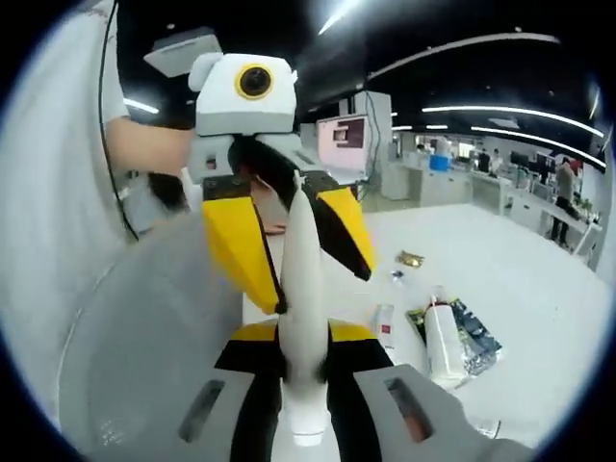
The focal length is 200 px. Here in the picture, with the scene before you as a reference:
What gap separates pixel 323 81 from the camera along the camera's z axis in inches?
24.62

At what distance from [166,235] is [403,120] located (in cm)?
612.1

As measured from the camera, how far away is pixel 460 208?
32.29 inches

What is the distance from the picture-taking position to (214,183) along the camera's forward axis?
102mm

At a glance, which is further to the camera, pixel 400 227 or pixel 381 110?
pixel 381 110

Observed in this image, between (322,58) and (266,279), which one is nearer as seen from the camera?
(266,279)

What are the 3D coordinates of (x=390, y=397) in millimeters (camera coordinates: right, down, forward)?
(27, 53, 44)

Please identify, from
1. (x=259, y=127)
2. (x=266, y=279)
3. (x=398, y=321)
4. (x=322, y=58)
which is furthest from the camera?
(x=322, y=58)

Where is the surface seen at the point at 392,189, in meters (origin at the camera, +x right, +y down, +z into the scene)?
(1.712, -0.834, 3.698)

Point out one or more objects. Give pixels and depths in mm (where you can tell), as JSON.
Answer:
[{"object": "slim bottle", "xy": [384, 327], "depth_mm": 229}, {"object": "white tube", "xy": [301, 289], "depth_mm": 77}, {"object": "foil bag", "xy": [478, 336]}, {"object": "small gold sachet", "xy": [410, 258], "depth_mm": 434}, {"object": "counter", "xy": [539, 318]}]

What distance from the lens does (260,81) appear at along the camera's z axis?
11.1cm

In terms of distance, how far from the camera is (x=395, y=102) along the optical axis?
4.394 meters

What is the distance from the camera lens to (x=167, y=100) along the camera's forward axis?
308.0 centimetres

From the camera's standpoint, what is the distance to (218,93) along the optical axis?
0.109 meters

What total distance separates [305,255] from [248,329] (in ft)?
0.177

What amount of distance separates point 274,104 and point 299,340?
6.01 inches

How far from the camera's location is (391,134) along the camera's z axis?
427.0 cm

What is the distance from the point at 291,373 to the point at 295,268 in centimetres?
4.9
